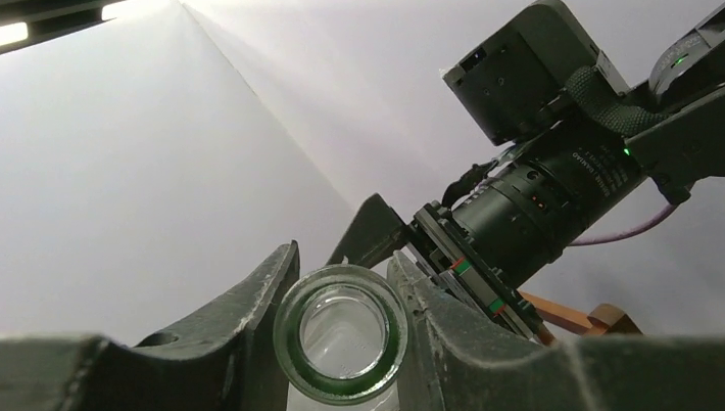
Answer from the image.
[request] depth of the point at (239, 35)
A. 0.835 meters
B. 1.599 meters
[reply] A
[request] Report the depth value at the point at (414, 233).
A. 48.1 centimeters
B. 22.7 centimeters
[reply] B
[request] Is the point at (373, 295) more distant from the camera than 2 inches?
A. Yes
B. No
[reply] A
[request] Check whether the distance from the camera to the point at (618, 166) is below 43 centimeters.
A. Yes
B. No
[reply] A
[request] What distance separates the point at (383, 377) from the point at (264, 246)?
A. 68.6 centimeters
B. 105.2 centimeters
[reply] A
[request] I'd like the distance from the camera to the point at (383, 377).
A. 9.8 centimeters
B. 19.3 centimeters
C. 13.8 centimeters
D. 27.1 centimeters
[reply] A
